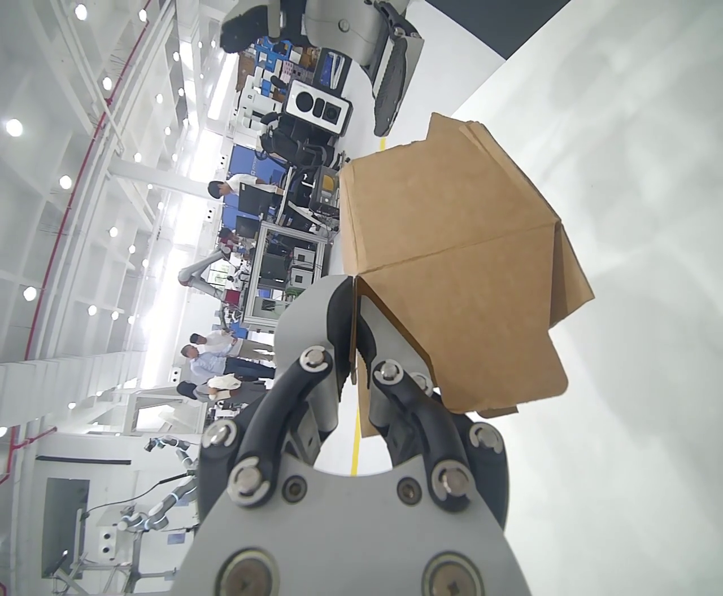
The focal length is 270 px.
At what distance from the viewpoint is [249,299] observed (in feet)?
9.737

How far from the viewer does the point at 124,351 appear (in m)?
6.879

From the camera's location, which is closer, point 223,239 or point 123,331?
point 223,239

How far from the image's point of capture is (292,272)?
321.6cm

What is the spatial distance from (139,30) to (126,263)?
18.039ft

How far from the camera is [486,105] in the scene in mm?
503

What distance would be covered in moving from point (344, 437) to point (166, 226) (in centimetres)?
786.6

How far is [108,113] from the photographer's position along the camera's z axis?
17.749 ft

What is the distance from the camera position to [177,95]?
274.16 inches

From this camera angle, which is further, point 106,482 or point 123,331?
point 123,331

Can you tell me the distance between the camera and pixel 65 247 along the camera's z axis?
5.445 meters

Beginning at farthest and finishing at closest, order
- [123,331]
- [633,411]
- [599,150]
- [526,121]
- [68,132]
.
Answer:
1. [123,331]
2. [68,132]
3. [526,121]
4. [599,150]
5. [633,411]

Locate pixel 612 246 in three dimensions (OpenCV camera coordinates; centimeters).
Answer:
(29.7, -6.2, 29.2)

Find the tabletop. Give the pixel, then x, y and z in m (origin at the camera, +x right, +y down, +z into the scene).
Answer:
(621, 169), at (0.314, -0.154, 0.289)

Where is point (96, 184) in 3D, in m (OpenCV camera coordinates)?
(-5.697, -2.603, 5.609)

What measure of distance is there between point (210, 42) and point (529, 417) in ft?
33.033

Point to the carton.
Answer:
(452, 227)

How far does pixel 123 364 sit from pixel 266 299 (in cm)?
648.1

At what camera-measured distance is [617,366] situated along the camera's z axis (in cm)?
27.0
